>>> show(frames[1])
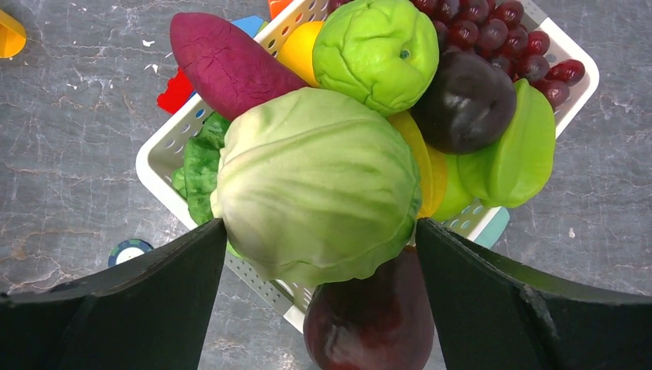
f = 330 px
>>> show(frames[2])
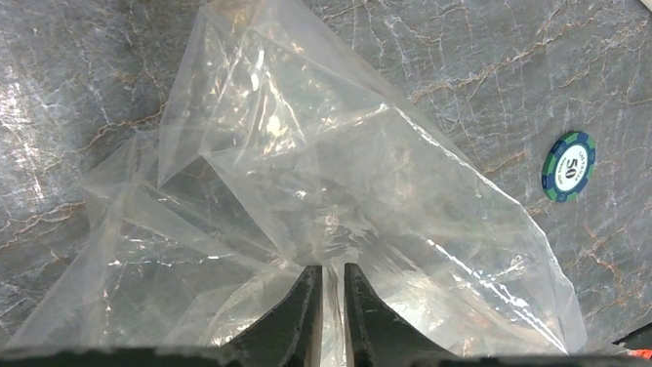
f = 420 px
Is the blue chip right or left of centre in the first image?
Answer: left
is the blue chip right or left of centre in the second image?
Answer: right
